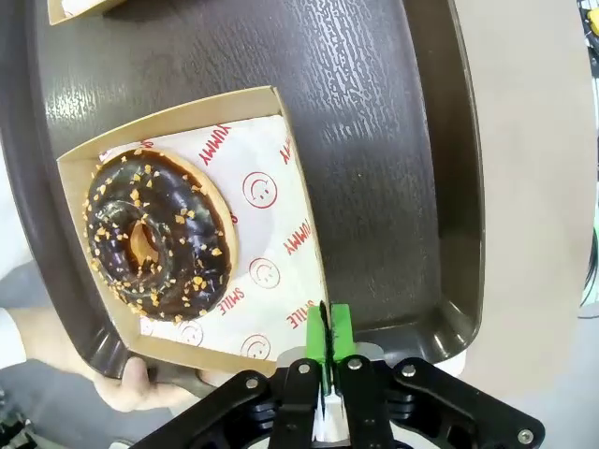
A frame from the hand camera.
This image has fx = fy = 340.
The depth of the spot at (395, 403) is 9.7 centimetres.
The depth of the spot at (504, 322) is 45.8 centimetres.
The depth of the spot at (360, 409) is 8.1 centimetres.
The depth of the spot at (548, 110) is 34.6 centimetres.
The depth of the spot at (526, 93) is 34.3 centimetres.
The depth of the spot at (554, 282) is 42.9 centimetres.
